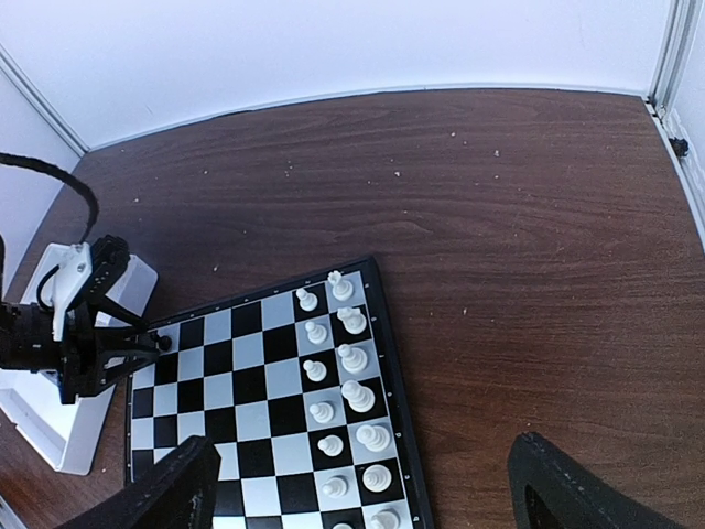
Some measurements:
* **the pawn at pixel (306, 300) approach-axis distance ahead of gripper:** 21.1 centimeters
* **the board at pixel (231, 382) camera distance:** 30.0 centimeters
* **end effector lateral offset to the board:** Left by 11.1 centimeters
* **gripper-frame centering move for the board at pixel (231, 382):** Left by 11.1 centimeters, down by 12.9 centimeters
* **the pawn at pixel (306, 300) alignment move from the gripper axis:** Left by 4.6 centimeters, down by 6.8 centimeters
